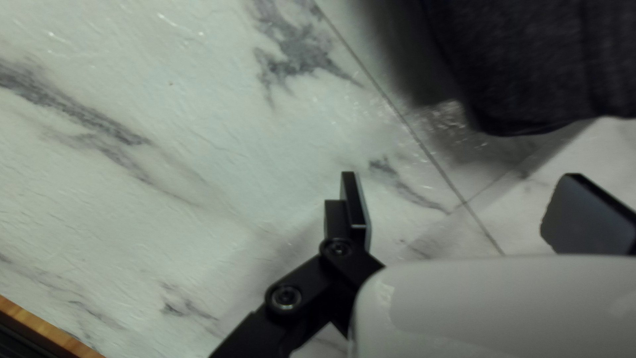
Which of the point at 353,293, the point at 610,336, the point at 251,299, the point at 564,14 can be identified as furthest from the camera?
the point at 251,299

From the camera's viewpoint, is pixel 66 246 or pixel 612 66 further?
pixel 66 246

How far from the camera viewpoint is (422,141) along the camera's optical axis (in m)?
0.220

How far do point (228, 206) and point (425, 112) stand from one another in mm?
137

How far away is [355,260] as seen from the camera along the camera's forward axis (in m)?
0.101

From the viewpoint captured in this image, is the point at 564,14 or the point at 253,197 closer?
the point at 564,14

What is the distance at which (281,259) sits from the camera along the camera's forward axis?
243mm

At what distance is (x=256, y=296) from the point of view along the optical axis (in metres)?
0.252

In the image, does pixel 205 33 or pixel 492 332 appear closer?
pixel 492 332

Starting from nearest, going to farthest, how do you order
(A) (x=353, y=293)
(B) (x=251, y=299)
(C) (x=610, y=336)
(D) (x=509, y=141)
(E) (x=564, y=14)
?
1. (C) (x=610, y=336)
2. (A) (x=353, y=293)
3. (E) (x=564, y=14)
4. (D) (x=509, y=141)
5. (B) (x=251, y=299)

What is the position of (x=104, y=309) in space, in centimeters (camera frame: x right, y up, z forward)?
(-14.3, -9.0, 24.5)

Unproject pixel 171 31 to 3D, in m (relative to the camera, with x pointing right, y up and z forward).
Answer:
(-0.072, 0.079, 0.185)

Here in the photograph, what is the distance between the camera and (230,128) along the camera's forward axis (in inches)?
8.13

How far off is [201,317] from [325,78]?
0.619 ft

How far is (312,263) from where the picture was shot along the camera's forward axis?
109 millimetres

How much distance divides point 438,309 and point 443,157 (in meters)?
0.172

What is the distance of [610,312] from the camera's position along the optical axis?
6.8 centimetres

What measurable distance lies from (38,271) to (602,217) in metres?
0.304

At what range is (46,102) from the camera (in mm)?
193

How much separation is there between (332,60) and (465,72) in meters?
0.073

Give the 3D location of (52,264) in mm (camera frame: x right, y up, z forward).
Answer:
(-167, -55, 229)

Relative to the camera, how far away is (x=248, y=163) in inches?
8.48

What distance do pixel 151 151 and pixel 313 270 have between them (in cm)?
14.6
